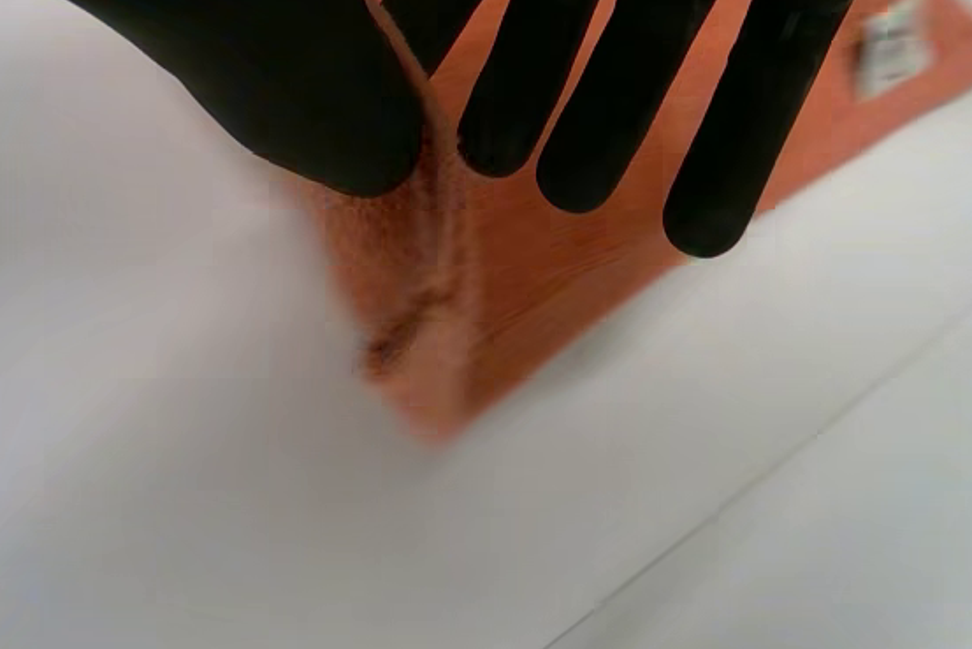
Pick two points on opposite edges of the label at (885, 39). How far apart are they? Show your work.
Real span ≈ 3.0 cm
Endpoints: (873, 16), (906, 78)
Span in the image = √((906 − 873)² + (78 − 16)²) = 70 px
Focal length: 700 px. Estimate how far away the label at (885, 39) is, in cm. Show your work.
Distance from the camera = focal length × real span ÷ span in the image = 700 × 3.0 ÷ 70 = 30.0 cm
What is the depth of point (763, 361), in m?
0.229
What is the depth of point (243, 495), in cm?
17.8
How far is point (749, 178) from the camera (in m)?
0.120
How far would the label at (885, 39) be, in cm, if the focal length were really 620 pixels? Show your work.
Distance from the camera = focal length × real span ÷ span in the image = 620 × 3.0 ÷ 70 = 26.6 cm
